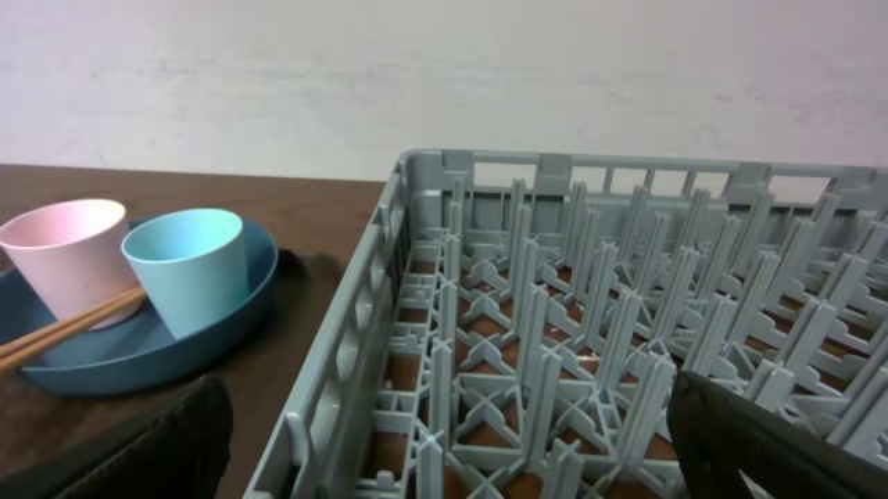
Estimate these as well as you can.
- To set a cup down right next to the blue plate at (121, 368), which side of the image should it go on, right or left?
- left
- From the middle of the image, which direction, left or right, should a sideways sweep go so that it meets the blue plate at (121, 368) on its way to the border?
- left
